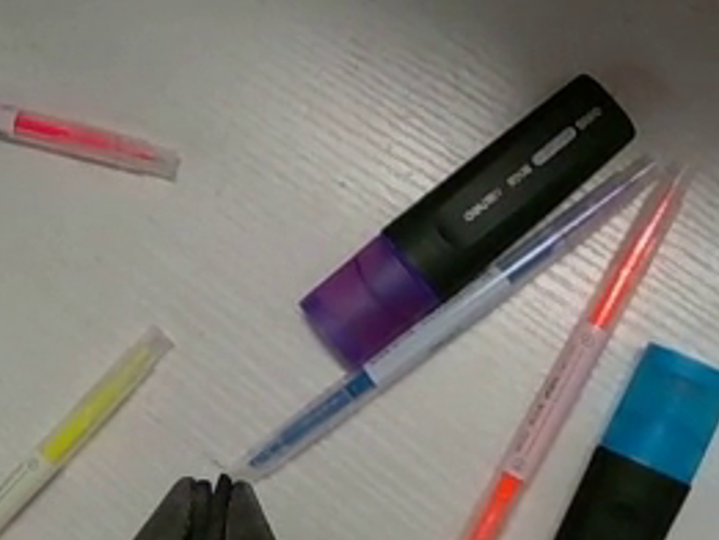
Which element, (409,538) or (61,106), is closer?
(409,538)

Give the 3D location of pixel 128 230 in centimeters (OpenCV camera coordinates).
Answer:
(-7.3, -1.2, 33.7)

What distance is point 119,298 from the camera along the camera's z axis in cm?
33.4

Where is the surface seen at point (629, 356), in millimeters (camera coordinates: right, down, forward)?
(77, 26, 317)

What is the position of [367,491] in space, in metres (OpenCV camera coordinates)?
(0.002, 0.067, 0.320)

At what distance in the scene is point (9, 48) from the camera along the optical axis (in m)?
0.348

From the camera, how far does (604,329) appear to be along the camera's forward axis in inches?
12.34

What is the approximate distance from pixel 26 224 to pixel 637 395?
193 mm

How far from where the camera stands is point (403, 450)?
32.0 cm

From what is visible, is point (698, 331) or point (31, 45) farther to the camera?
point (31, 45)

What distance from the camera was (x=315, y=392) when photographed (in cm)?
32.5

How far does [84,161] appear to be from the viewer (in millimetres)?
341

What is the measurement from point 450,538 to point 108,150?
0.157 metres

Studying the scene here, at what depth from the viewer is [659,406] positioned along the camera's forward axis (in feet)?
0.996

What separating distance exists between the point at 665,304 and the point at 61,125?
18.9cm

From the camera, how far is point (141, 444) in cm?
32.8

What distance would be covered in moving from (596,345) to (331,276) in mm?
78

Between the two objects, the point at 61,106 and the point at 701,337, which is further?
the point at 61,106

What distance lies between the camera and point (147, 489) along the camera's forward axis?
0.326 m

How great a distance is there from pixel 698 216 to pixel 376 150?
0.094 metres

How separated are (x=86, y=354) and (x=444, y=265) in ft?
0.378
